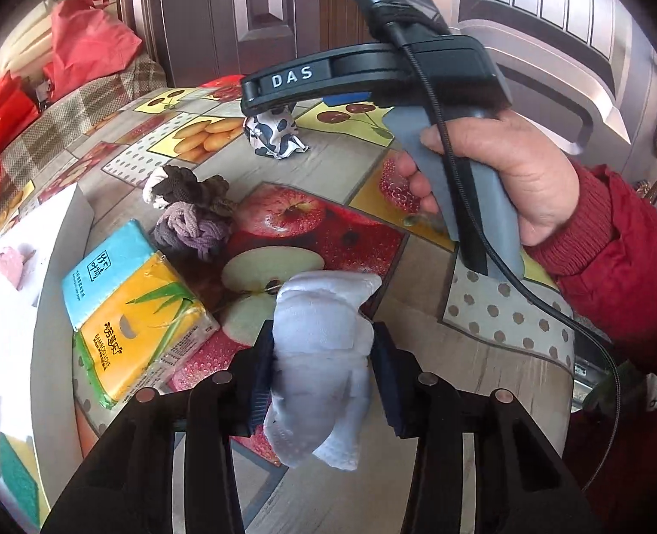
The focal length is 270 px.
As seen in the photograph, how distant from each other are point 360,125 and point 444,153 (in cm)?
18.3

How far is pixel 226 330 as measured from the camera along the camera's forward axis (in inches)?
5.04

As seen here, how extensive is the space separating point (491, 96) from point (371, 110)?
24.4 cm

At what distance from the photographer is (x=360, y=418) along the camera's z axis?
8.5cm

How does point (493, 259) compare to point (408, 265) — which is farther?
point (408, 265)

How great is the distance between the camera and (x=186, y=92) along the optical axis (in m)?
0.403

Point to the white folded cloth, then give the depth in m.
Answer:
(322, 359), 0.086 m

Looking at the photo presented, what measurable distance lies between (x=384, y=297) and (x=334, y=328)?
0.060m

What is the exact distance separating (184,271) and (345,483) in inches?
5.79

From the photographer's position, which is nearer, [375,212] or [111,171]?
[375,212]

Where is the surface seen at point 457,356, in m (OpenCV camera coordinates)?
(0.068, 0.047, 0.122)

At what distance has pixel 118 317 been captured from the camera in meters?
0.098

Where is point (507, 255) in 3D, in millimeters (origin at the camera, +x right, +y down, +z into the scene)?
(102, -7, 126)

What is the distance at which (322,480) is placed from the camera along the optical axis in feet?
0.287

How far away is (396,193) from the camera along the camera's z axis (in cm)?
19.6

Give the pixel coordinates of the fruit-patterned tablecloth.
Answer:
[413, 346]

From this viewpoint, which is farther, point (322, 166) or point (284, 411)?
point (322, 166)

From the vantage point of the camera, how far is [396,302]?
14.2 centimetres

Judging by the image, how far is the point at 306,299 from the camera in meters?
0.096
